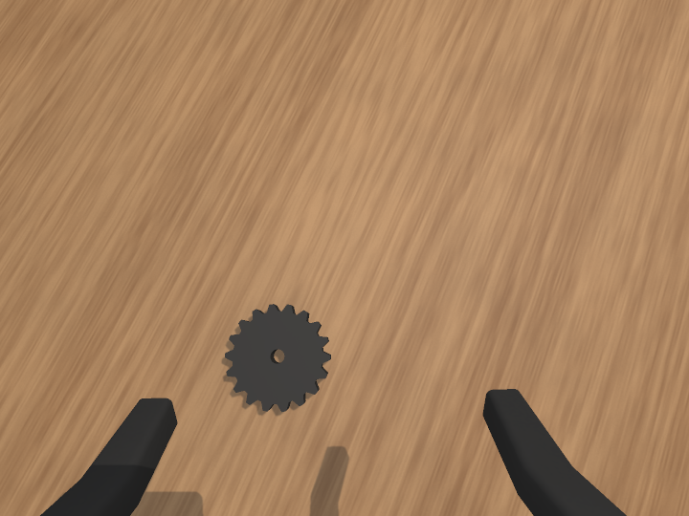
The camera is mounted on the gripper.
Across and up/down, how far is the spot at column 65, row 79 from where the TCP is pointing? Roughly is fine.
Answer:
left: 170 millimetres, up: 82 millimetres
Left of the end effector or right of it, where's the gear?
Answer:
left
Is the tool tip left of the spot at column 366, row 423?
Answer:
yes
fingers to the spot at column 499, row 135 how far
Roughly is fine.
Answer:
198 millimetres
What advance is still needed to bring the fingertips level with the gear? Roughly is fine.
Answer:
83 millimetres
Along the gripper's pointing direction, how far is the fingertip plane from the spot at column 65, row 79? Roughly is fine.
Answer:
195 millimetres
